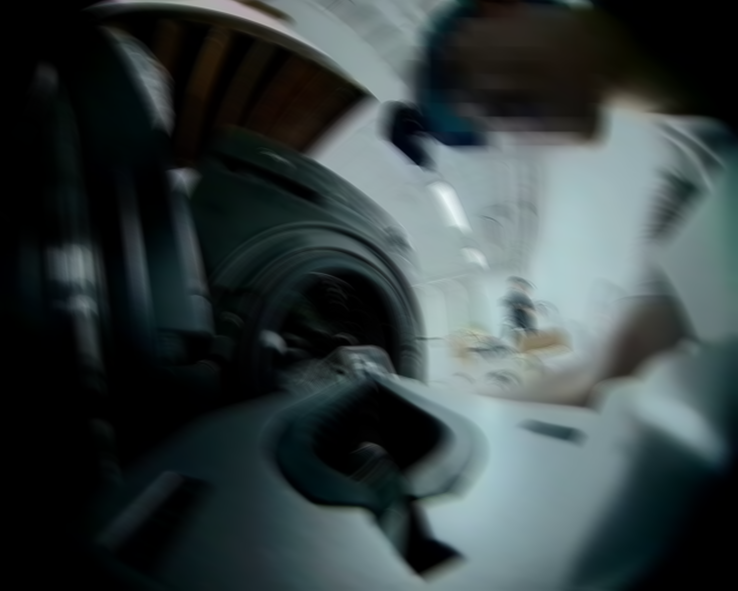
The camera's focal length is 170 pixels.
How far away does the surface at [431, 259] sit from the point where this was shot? I'd estimate 484.2cm.
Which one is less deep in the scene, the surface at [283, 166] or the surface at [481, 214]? It's the surface at [283, 166].
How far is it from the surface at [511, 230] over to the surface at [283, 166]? The distance is about 391.1cm.
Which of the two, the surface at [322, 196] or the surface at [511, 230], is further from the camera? The surface at [511, 230] is deeper.
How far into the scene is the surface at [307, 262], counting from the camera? Depth: 25.5cm.
